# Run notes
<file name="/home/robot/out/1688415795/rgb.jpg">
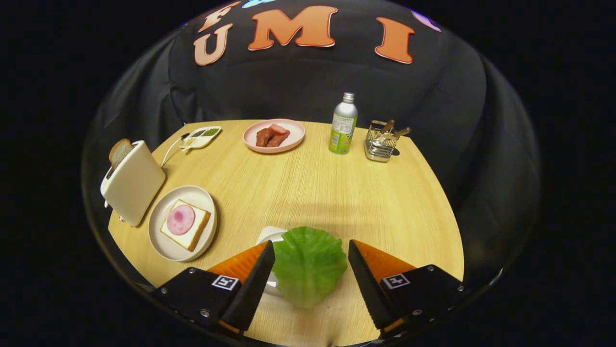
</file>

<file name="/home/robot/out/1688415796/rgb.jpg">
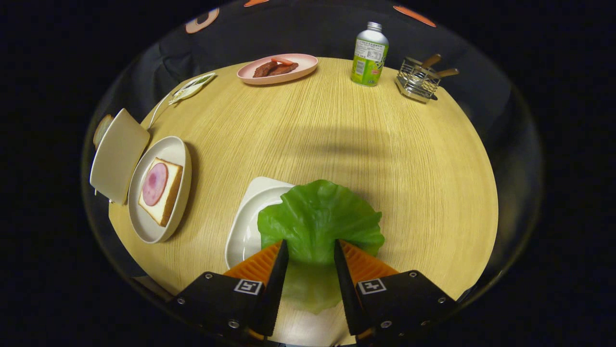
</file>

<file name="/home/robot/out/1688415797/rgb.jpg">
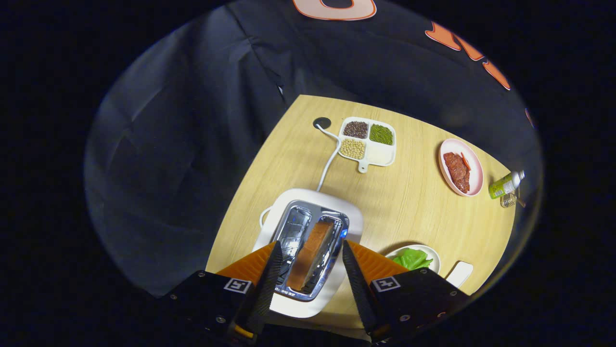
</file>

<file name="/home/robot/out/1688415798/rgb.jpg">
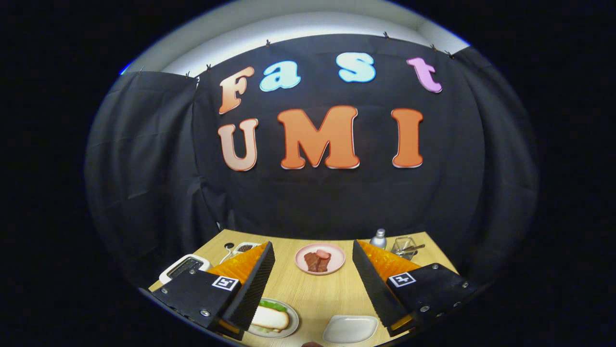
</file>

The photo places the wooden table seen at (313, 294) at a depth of 14.9 inches.
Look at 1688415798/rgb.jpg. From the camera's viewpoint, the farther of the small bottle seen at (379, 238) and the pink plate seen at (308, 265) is the pink plate.
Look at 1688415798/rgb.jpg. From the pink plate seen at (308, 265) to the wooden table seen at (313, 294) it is 5.7 inches.
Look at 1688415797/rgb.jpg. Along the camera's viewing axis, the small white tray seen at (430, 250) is 9.7 inches out.
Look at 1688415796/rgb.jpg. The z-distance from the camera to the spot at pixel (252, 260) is 3.9 inches.
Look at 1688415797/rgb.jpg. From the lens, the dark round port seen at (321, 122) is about 18.2 inches away.
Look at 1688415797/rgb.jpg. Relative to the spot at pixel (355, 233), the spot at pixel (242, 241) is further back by 6.8 inches.
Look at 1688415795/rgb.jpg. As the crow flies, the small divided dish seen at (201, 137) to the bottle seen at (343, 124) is 20.6 inches.
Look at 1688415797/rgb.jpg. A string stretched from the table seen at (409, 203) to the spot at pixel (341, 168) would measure 7.9 inches.
